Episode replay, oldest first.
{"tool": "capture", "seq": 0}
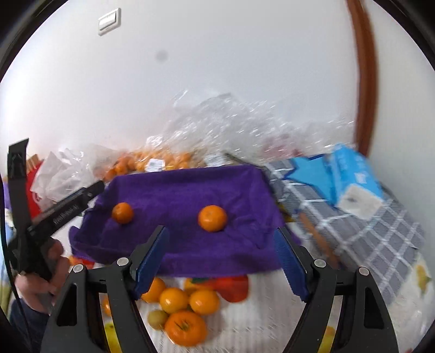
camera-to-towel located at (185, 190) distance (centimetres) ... 34
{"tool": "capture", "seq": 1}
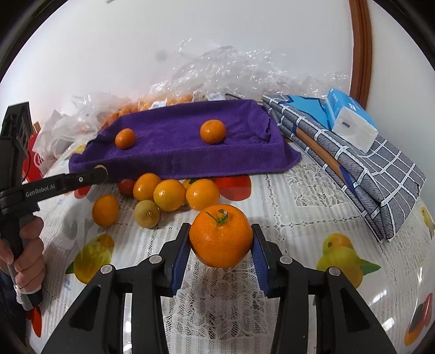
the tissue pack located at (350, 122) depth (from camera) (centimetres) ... 20
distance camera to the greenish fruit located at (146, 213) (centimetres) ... 15
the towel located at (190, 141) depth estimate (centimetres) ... 27
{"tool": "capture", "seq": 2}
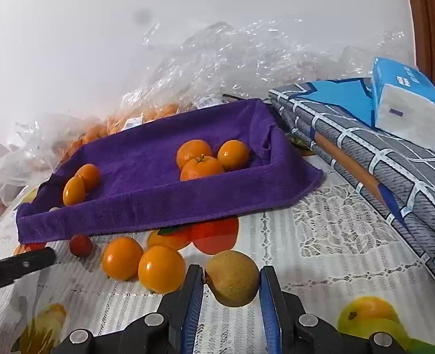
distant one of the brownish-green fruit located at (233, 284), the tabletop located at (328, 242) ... tabletop
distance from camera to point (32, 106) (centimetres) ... 56
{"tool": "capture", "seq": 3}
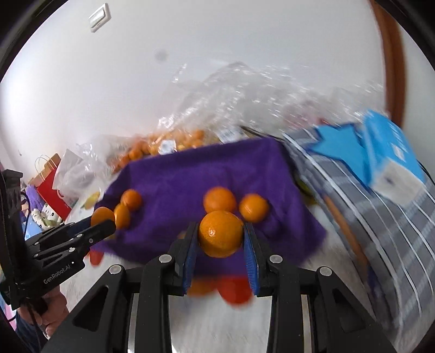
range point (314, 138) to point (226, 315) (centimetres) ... 26
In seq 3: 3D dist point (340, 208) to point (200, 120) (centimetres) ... 35
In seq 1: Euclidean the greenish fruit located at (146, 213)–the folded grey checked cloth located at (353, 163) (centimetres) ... 23
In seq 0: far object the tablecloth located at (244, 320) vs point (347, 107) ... point (347, 107)
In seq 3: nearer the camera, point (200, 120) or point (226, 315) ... point (226, 315)
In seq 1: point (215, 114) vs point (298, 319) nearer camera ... point (298, 319)
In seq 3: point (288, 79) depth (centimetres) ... 30
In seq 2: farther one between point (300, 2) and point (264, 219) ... point (300, 2)
